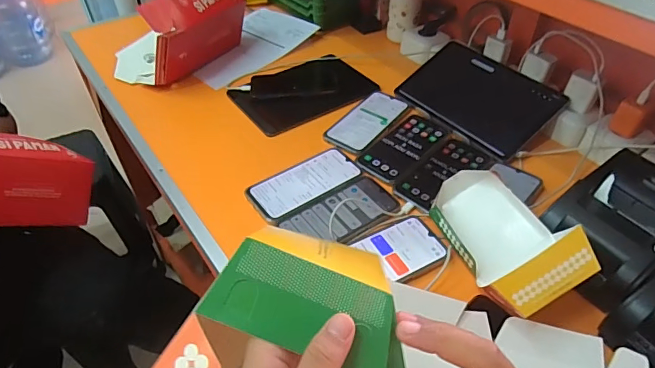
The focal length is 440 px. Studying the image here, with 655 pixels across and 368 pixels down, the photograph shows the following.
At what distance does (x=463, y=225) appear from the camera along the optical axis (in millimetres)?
575

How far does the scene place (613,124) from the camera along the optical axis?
2.210 feet

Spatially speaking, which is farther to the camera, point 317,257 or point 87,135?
point 87,135

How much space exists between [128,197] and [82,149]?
208 millimetres

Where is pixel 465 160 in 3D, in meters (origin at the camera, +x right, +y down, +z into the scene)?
(0.219, -0.038, 0.693)

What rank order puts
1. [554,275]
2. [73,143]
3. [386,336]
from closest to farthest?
[386,336] < [554,275] < [73,143]

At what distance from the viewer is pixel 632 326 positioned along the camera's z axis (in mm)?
466

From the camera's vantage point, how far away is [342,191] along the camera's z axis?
64.6 centimetres

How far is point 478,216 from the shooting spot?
568 mm

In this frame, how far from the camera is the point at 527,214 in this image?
0.54 metres

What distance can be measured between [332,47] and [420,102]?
0.884 feet

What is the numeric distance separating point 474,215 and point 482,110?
256mm

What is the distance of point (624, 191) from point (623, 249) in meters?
0.07

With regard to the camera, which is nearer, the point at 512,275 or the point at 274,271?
the point at 274,271

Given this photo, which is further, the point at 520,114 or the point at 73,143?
the point at 73,143

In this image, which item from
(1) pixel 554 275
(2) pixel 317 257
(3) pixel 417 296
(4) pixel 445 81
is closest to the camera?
(2) pixel 317 257

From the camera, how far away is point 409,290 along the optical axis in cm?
49.7

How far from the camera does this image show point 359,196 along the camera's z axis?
0.64m

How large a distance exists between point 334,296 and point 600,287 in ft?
1.39

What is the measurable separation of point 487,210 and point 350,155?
0.23 meters

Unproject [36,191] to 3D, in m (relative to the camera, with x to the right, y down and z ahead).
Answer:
(-0.460, 0.013, 0.695)

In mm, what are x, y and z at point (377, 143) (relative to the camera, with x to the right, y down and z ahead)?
(82, -66, 726)

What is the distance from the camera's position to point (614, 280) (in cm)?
50.4
